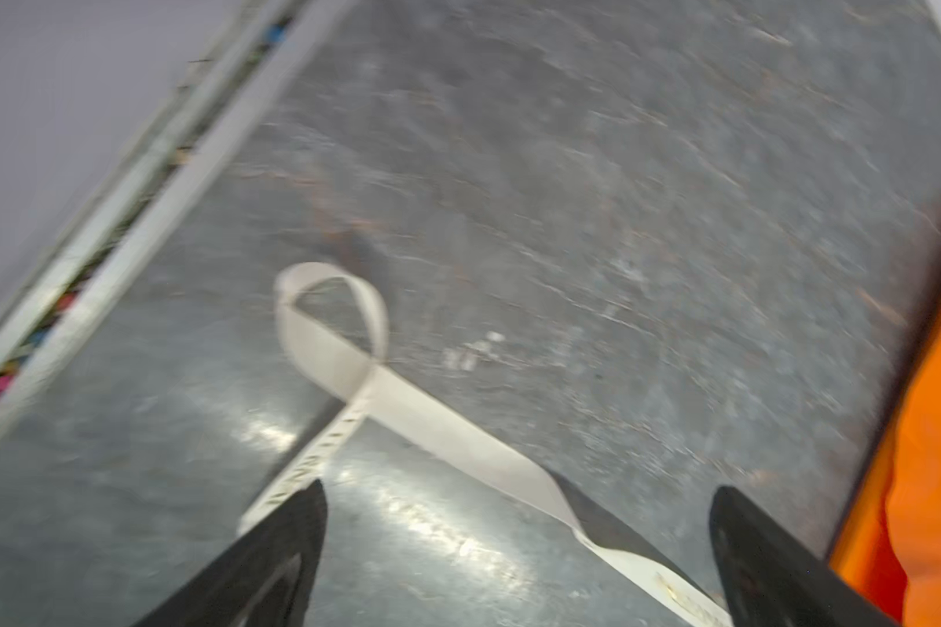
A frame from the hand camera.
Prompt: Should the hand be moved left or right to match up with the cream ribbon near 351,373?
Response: Left

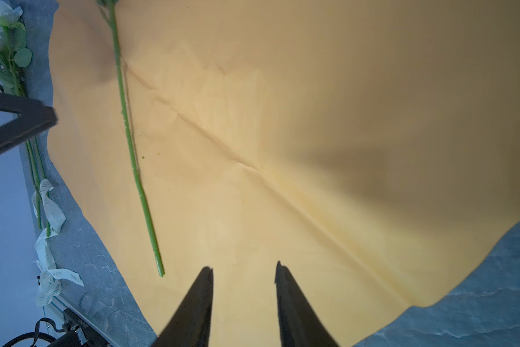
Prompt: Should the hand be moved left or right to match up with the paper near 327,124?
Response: Right

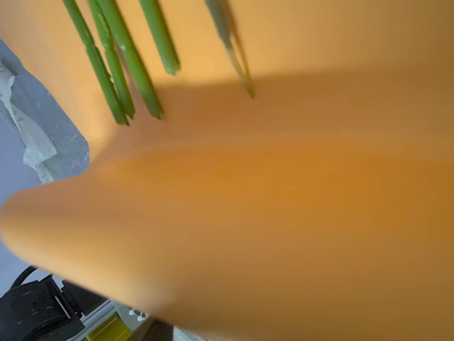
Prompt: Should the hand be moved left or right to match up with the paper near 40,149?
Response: Left

